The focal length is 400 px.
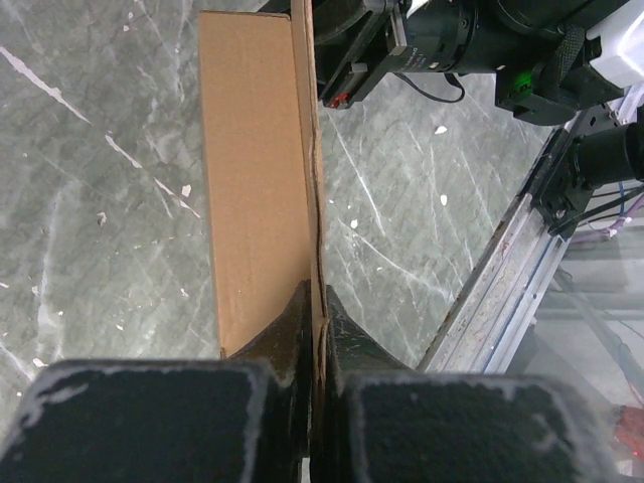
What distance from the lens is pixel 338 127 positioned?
0.346 meters

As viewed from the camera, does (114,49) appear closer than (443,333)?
Yes

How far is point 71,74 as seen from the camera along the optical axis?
26.2 centimetres

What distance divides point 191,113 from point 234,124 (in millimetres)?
180

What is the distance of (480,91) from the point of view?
1.392 feet

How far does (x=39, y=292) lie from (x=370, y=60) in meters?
0.252

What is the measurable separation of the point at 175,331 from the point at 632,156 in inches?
19.00

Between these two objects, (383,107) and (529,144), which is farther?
(529,144)

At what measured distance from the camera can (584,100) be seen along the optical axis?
0.282m

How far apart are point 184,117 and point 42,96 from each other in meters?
0.088

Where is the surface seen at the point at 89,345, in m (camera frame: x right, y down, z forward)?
(-0.152, 0.067, 0.256)

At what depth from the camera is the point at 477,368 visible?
0.395 m

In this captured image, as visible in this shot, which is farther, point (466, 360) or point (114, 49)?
point (466, 360)

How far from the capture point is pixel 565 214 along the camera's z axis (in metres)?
0.456

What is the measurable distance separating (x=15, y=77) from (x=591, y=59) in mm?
364

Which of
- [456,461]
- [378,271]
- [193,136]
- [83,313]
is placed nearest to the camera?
[456,461]

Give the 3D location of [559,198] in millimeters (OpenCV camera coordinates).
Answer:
(277, -53, 453)

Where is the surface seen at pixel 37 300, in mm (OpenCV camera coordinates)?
(-178, 35, 245)

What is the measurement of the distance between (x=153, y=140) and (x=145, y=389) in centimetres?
28.5

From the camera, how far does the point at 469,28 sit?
0.785 feet

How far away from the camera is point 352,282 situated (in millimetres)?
342

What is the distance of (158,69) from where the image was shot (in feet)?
0.935

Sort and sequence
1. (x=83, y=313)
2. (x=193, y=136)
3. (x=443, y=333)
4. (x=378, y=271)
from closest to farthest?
(x=83, y=313) → (x=193, y=136) → (x=378, y=271) → (x=443, y=333)
